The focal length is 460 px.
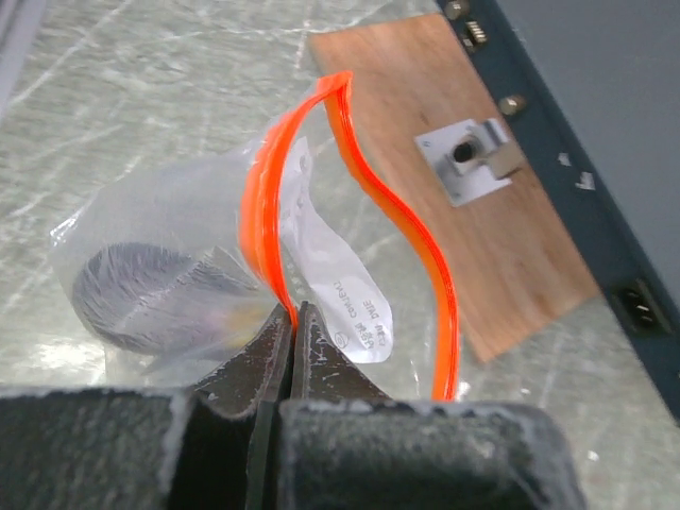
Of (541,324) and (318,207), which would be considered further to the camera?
(541,324)

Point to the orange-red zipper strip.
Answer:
[255, 211]

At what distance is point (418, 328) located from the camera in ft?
1.654

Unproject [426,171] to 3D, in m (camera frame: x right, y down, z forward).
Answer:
(0.104, -0.101, 0.558)

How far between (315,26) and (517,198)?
13.44 inches

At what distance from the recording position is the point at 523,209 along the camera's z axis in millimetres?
591

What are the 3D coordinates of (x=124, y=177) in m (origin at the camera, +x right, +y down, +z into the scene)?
(-0.215, -0.077, 0.447)

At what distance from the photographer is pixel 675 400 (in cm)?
25.3

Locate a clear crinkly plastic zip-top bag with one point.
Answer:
[125,228]

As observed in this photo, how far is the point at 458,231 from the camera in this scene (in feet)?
1.796

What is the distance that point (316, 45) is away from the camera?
1.861 ft

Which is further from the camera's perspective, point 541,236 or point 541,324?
point 541,236

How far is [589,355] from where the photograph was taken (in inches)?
22.41

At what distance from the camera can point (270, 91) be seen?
0.536m

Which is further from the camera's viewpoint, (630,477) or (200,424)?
(630,477)

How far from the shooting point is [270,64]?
0.549m

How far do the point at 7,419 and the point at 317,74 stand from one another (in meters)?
0.584

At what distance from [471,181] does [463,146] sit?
0.185ft

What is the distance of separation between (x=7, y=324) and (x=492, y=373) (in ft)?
1.577
